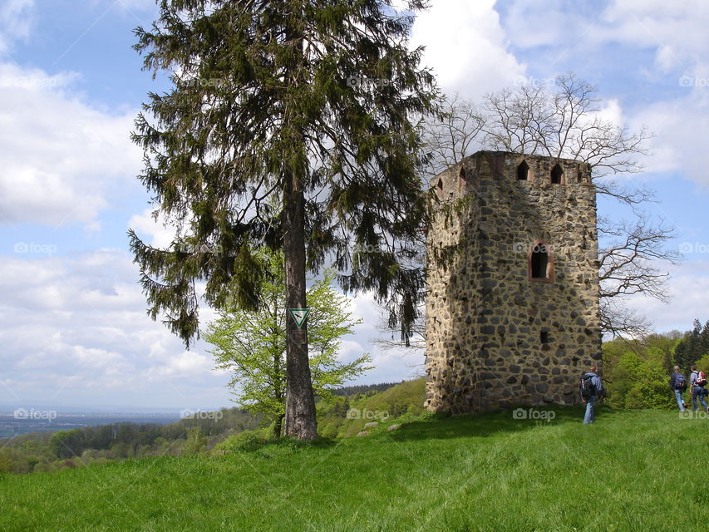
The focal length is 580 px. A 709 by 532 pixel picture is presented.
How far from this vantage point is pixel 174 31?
515 inches

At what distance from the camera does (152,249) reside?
41.6ft

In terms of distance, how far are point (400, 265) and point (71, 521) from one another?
8250mm

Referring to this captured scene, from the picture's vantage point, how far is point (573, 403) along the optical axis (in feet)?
54.3

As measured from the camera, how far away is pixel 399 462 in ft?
31.6

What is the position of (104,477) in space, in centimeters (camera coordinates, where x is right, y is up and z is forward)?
(-375, -317, 868)

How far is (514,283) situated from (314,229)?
6.43 meters

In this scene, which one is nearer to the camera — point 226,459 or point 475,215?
point 226,459

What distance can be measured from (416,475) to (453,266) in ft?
33.8

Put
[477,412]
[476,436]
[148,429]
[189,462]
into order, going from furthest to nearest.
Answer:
[148,429] → [477,412] → [476,436] → [189,462]

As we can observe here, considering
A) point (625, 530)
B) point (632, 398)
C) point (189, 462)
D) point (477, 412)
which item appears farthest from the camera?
point (632, 398)

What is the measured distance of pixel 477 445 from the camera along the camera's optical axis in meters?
11.0

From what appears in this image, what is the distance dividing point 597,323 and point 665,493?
39.5 feet

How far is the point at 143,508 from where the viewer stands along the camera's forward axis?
7027 mm

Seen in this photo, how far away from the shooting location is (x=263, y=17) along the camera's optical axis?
13.0m

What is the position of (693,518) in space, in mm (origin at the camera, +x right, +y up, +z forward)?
(3017, -2244, 5183)

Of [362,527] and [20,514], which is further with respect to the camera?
[20,514]

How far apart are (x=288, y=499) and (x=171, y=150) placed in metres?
8.41

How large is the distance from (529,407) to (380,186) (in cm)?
772

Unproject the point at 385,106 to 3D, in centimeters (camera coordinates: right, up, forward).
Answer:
(71, 366, 1336)

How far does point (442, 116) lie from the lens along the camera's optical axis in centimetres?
1377

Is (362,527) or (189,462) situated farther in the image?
(189,462)

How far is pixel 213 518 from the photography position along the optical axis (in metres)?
6.59
